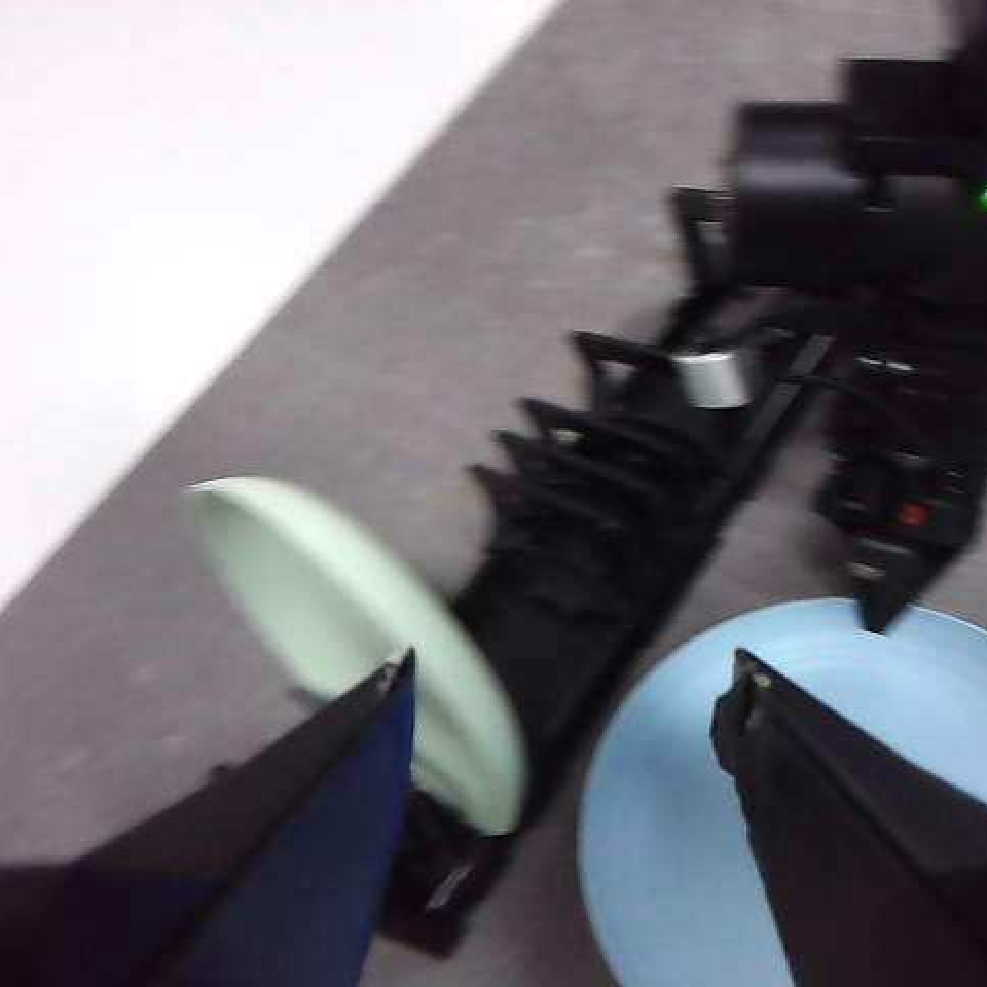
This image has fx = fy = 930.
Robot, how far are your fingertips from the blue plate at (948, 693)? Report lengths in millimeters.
298
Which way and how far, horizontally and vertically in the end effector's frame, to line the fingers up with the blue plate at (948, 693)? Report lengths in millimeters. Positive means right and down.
(153, 138)
